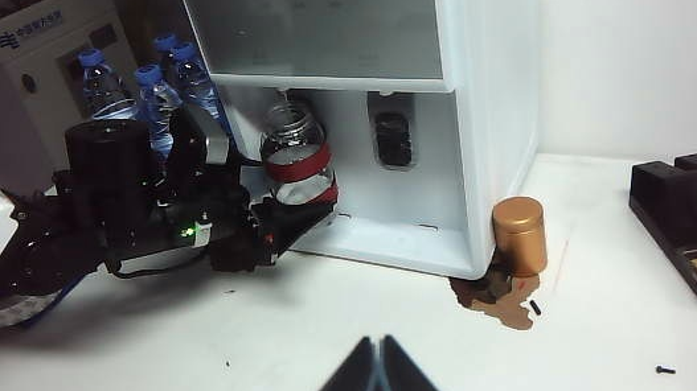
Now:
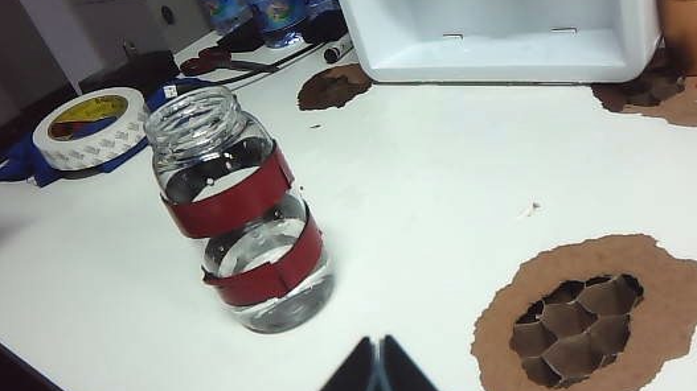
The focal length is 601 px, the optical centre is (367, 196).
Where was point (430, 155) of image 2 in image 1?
[333, 337]
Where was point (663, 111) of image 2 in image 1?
[498, 310]
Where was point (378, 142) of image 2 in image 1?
[289, 317]
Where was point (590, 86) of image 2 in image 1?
[448, 278]
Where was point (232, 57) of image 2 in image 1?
hidden
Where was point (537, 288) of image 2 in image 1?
out of view
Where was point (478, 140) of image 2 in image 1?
[370, 325]
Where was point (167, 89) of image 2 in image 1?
hidden
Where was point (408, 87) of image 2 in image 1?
[308, 257]
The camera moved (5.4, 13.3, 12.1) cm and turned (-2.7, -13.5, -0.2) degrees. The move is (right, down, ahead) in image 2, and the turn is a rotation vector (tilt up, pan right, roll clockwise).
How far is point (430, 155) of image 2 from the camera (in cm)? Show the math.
In image 1: (333, 337)
Lens distortion: small
Corrected for the turn = (333, 337) rotated by (2.7, 13.5, 0.2) degrees = (475, 309)
Shift in y = 309 - 155 = 154 px
Pixels from centre = 309 - 196 = 113 px
Depth = (focal length * move down - pixels from centre * move ahead) / shift = (601 * 13.3 - 113 * 12.1) / 154 = (7993.3 - 1367.3) / 154 = 6626 / 154 = 43.0 cm
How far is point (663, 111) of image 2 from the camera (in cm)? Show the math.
In image 1: (498, 310)
Lens distortion: small
Corrected for the turn = (498, 310) rotated by (2.7, 13.5, 0.2) degrees = (655, 290)
Shift in y = 290 - 111 = 179 px
Pixels from centre = 290 - 196 = 94 px
Depth = (focal length * move down - pixels from centre * move ahead) / shift = (601 * 13.3 - 94 * 12.1) / 179 = (7993.3 - 1137.4) / 179 = 6855.9 / 179 = 38.3 cm
